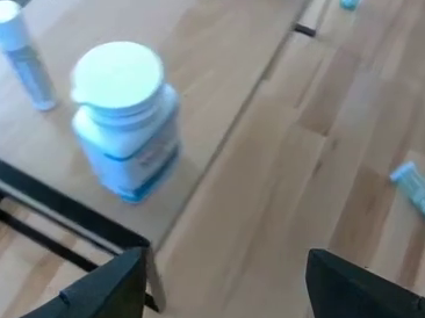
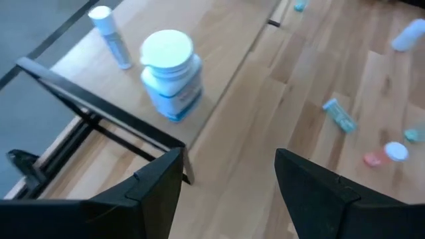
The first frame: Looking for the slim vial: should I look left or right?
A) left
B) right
A)
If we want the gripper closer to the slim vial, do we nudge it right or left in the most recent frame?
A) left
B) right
A)
